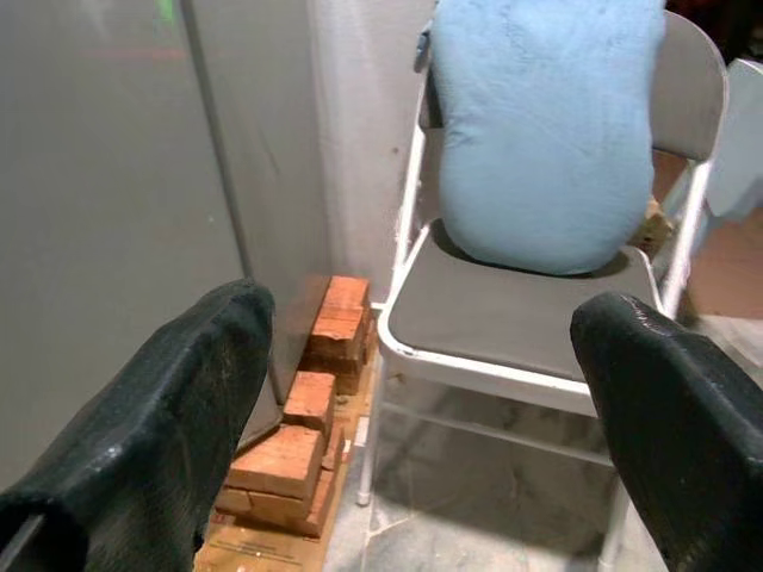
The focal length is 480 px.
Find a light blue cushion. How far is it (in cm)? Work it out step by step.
Location: (544, 80)
Opposite edges: (446, 137), (650, 137)
Span in the image = 650 − 446 = 204 px
Actual span ≈ 28.4 cm
Depth = focal length × actual span / span in the image = 480 × 28.4 / 204 = 66.8 cm
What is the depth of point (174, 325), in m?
0.077
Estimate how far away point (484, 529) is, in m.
0.845
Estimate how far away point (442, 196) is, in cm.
76.9
